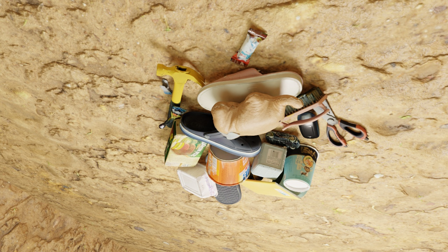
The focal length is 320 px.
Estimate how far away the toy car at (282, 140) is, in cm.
96.1
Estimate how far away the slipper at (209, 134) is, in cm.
93.9
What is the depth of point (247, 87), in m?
0.779
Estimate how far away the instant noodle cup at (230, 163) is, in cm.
102.8
